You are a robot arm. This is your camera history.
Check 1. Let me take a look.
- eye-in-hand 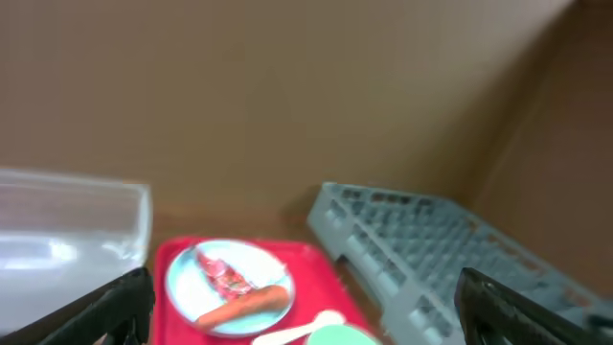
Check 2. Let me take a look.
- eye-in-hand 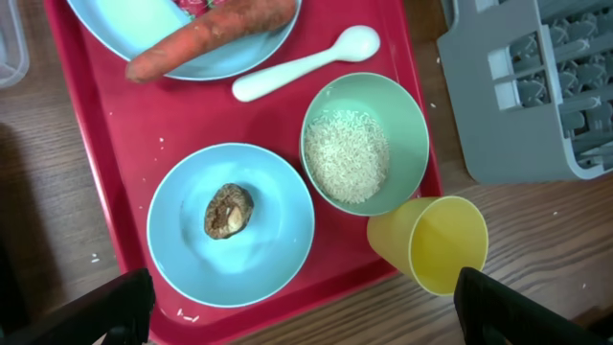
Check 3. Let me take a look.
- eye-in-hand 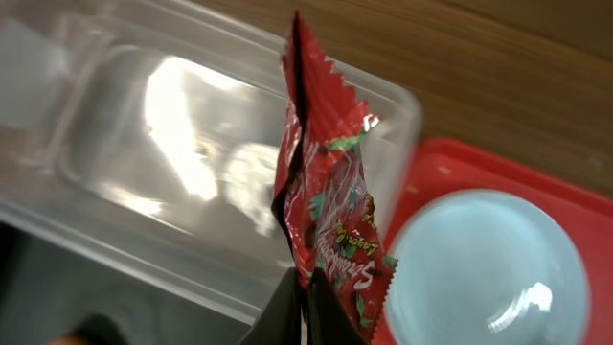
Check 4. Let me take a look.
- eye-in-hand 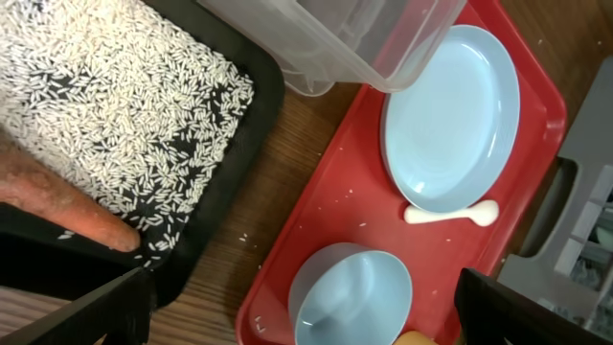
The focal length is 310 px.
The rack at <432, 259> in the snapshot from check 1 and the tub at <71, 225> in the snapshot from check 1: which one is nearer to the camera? tub
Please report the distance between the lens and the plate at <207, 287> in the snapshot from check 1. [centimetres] 45
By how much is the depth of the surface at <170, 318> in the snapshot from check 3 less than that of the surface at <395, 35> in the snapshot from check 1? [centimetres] 35
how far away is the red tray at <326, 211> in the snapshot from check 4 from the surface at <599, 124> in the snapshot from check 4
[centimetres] 40
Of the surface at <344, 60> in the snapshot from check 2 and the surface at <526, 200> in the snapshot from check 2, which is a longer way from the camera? surface at <526, 200> in the snapshot from check 2
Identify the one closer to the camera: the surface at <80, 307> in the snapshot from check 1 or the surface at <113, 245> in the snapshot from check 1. surface at <80, 307> in the snapshot from check 1
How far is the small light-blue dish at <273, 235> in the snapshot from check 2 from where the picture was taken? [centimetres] 27
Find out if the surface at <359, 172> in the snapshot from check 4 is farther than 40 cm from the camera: No
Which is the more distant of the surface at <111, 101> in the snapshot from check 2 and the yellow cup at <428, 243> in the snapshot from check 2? yellow cup at <428, 243> in the snapshot from check 2
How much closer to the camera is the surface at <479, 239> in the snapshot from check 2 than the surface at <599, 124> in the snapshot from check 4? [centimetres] 16
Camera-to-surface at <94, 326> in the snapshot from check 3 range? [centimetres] 30
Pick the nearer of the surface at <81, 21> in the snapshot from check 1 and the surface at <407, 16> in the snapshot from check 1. surface at <81, 21> in the snapshot from check 1
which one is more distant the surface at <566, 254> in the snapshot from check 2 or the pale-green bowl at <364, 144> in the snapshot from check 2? surface at <566, 254> in the snapshot from check 2
